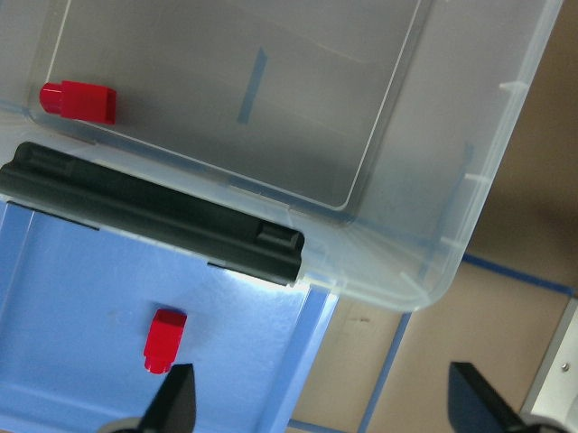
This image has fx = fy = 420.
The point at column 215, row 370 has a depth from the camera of 45 centimetres.
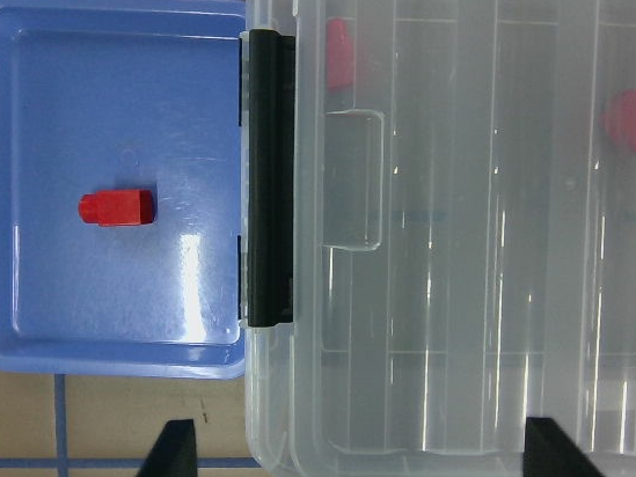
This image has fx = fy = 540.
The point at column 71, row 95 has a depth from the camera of 49 centimetres.
